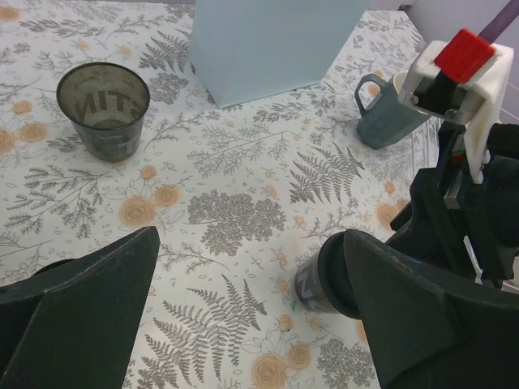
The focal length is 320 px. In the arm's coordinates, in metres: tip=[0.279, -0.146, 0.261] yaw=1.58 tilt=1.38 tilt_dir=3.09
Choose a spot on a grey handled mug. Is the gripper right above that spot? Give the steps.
Grey handled mug: at (388, 121)
Where the gripper would land: (184, 311)
Gap right in the picture ≈ 0.264 m
Gap up in the picture ≈ 0.277 m
Picture right, in the arm's axes = (cos(yaw), sin(yaw)) = (cos(1.58), sin(1.58)) = (-0.009, 1.000)
Picture up, in the arm's axes = (-sin(yaw), cos(yaw)) = (-1.000, -0.009)
Move = gap right × picture right + gap up × picture up = 0.264 × (-0.009, 1.000) + 0.277 × (-1.000, -0.009) = (-0.279, 0.262) m
New position = tip + move = (0.279, -0.146) + (-0.279, 0.262) = (0.000, 0.116) m
Length of the move = √((-0.279)² + 0.262²) = 0.383 m
Lined up (within 0.02 m)? 0.383 ≥ 0.02, so no
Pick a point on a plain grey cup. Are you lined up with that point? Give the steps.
Plain grey cup: at (103, 96)
Where the gripper would land: (184, 311)
Gap right in the picture ≈ -0.128 m
Gap up in the picture ≈ 0.226 m
Picture right, in the arm's axes = (cos(yaw), sin(yaw)) = (cos(1.58), sin(1.58)) = (-0.009, 1.000)
Picture up, in the arm's axes = (-sin(yaw), cos(yaw)) = (-1.000, -0.009)
Move = gap right × picture right + gap up × picture up = -0.128 × (-0.009, 1.000) + 0.226 × (-1.000, -0.009) = (-0.225, -0.130) m
New position = tip + move = (0.279, -0.146) + (-0.225, -0.130) = (0.054, -0.276) m
Length of the move = √((-0.225)² + (-0.130)²) = 0.260 m
Lined up (within 0.02 m)? 0.260 ≥ 0.02, so no
